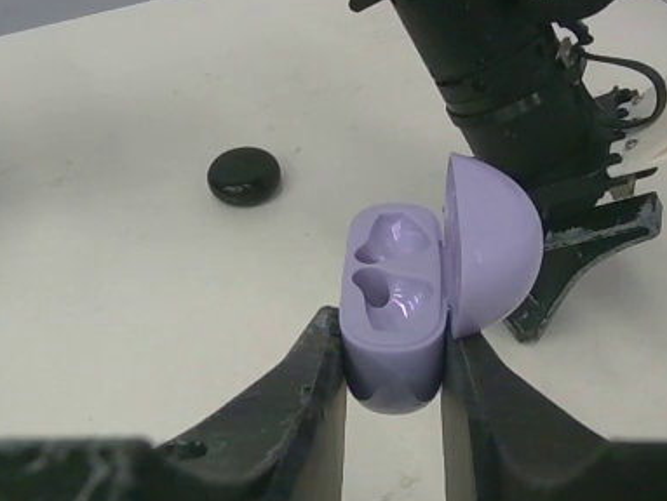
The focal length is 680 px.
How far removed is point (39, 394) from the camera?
1.218 feet

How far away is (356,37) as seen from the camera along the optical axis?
61.7 cm

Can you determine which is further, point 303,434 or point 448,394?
point 448,394

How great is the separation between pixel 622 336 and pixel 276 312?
0.200m

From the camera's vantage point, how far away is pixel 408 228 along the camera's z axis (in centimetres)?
14.6

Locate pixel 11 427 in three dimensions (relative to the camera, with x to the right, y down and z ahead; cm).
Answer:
(-16.3, 9.0, 36.1)

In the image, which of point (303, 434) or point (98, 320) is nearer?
point (303, 434)

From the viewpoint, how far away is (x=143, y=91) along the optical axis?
569 millimetres

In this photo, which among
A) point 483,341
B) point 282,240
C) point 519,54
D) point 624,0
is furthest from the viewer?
point 624,0

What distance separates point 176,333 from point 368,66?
30.3 centimetres

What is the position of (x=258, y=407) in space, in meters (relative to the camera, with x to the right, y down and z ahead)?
(-0.010, 0.021, 0.092)

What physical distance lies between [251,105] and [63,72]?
0.566ft

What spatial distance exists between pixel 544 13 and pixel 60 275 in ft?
1.050

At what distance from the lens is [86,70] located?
0.596 m

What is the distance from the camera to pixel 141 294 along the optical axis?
1.363 feet

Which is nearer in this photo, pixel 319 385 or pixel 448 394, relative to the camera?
pixel 319 385

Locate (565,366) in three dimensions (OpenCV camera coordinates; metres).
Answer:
(0.127, 0.064, 0.362)

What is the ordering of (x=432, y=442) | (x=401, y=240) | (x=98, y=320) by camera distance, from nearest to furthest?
(x=401, y=240) < (x=432, y=442) < (x=98, y=320)

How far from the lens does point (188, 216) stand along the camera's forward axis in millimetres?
461

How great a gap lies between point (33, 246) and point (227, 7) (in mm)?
331

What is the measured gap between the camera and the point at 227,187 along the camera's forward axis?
1.492ft

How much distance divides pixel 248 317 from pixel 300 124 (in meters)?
0.189

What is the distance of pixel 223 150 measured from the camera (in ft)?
1.667
